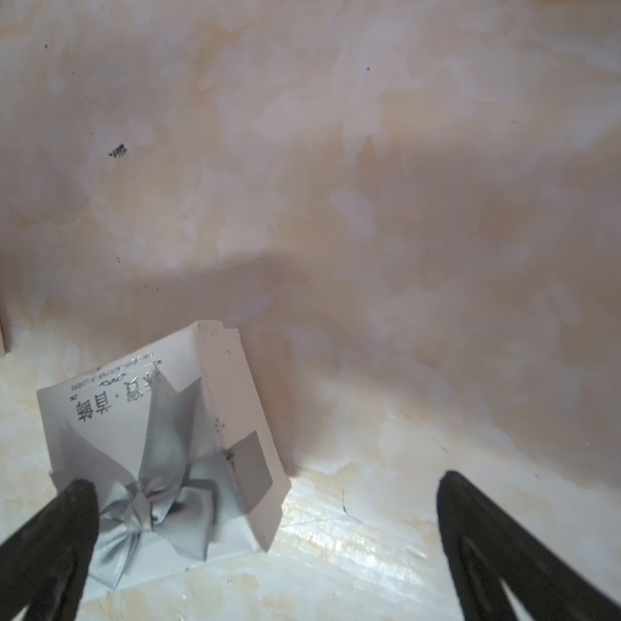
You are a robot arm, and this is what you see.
[request] What's the straight-line gap from fingertip to the box located at (185, 378) in centimeters?
[reply] 4.7 centimeters.
